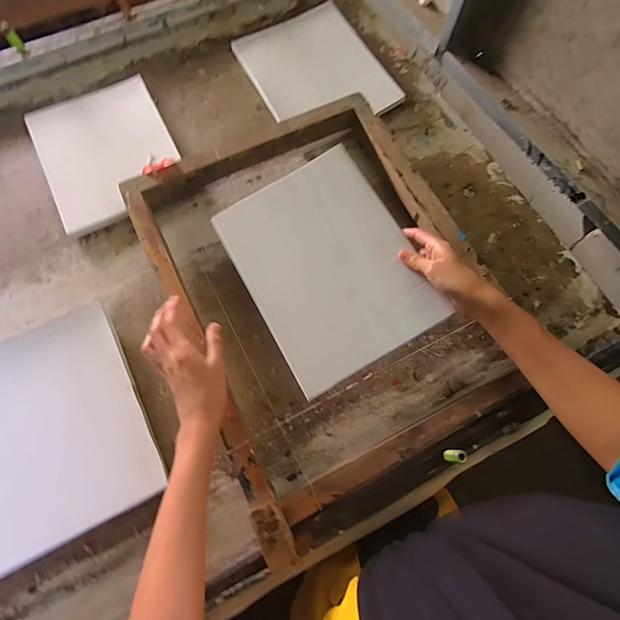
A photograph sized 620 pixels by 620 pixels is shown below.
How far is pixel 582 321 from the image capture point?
0.530 meters

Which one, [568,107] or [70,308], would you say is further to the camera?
[568,107]

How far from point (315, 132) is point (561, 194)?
24.60 inches

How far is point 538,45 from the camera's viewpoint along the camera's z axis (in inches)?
32.28

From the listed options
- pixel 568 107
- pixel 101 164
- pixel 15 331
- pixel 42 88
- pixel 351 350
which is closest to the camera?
pixel 351 350

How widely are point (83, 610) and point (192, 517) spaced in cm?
22.7

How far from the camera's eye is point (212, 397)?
39.6 cm

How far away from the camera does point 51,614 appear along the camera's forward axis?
417mm

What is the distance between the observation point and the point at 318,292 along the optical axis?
479 millimetres

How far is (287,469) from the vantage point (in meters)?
0.464

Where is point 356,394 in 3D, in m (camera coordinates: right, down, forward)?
(0.061, 0.111, 0.494)

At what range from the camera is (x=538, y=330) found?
1.252ft

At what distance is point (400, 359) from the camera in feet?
1.665

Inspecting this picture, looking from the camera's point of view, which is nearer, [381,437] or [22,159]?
[381,437]

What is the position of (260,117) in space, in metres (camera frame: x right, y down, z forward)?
(-0.084, -0.328, 0.640)

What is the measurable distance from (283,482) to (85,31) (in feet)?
2.681

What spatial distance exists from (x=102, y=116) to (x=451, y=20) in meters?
0.828

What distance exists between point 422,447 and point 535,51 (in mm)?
909

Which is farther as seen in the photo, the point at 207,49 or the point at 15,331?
the point at 207,49

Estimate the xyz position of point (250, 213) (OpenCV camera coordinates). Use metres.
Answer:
(-0.080, -0.129, 0.506)

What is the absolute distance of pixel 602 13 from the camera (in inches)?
27.45

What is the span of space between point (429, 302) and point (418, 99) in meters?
0.407

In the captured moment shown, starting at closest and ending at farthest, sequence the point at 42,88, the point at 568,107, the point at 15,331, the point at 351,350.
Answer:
the point at 351,350, the point at 15,331, the point at 42,88, the point at 568,107
